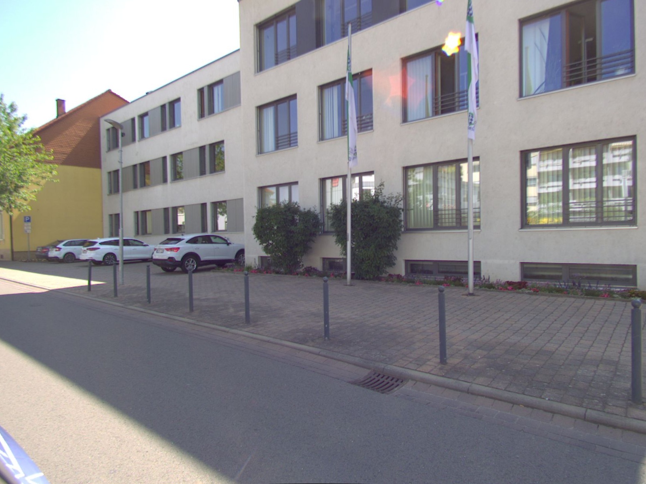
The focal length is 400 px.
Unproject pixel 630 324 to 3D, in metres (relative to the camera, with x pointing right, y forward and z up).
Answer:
(4.73, 6.20, -1.23)

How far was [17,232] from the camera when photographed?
2820cm

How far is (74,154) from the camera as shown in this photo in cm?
3089

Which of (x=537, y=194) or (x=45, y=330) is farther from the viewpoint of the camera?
(x=537, y=194)

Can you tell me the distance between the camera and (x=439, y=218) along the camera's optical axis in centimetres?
1189

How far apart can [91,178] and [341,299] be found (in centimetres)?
2990

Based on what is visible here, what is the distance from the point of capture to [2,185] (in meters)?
27.2

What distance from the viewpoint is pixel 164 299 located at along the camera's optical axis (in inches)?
399

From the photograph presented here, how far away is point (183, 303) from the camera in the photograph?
9.32 m

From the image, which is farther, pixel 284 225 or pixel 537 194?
pixel 284 225

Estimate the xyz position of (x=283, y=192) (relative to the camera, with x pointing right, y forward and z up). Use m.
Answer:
(-1.58, 16.34, 1.95)

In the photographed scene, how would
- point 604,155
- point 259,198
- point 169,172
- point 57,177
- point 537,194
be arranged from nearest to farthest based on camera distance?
point 604,155 < point 537,194 < point 259,198 < point 169,172 < point 57,177

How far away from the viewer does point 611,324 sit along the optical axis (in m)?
6.34

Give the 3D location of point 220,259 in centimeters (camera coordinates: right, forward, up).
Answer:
(-439, 1730, -72)

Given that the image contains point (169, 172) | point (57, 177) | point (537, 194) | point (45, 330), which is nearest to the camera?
point (45, 330)

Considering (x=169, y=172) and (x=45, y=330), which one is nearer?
(x=45, y=330)

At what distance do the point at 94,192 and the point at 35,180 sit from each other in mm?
3971

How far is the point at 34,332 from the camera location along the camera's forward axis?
6746 mm

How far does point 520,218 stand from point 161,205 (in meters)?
22.7

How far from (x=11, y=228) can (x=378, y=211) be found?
28.9 metres

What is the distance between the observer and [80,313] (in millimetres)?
8643

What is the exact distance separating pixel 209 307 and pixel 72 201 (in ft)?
91.9

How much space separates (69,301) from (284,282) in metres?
5.88
